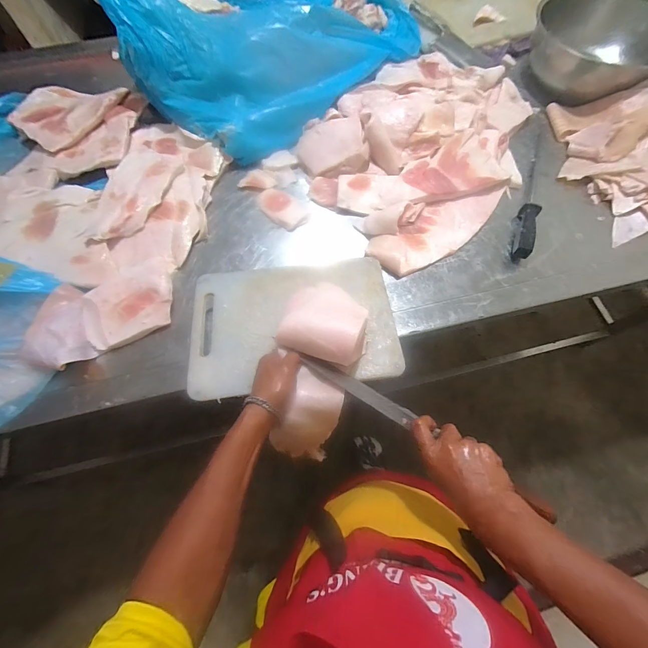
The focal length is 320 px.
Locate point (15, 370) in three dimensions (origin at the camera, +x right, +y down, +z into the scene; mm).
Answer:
(-486, 74, 509)

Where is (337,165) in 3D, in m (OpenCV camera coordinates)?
(0.027, -0.329, 0.669)

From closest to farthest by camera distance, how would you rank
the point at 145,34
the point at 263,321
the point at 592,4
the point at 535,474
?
the point at 263,321 < the point at 145,34 < the point at 592,4 < the point at 535,474

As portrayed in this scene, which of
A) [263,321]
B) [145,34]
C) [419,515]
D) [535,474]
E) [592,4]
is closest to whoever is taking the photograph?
[419,515]

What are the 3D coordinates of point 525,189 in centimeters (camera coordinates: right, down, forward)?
(42.4, -28.4, 68.1)

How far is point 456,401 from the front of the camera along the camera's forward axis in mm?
1313

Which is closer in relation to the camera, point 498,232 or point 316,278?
point 316,278

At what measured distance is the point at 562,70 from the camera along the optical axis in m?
0.757

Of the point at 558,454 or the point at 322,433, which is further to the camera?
the point at 558,454

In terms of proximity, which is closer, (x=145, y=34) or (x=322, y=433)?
(x=322, y=433)

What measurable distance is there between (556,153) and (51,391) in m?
1.096

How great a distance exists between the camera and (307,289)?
0.542 metres

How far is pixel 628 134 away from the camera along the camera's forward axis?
0.654 metres

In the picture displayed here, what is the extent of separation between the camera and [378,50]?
2.399 ft

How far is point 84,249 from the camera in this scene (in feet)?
1.938

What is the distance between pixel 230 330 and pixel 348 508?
1.118 feet

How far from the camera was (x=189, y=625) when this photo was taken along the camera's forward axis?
303 mm

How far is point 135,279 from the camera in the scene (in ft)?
1.888

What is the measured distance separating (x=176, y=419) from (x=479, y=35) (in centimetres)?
160.2

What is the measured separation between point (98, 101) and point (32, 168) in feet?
0.692

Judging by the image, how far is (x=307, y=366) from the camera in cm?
48.6

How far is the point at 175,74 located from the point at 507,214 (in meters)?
0.745

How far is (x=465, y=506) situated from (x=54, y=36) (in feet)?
8.944
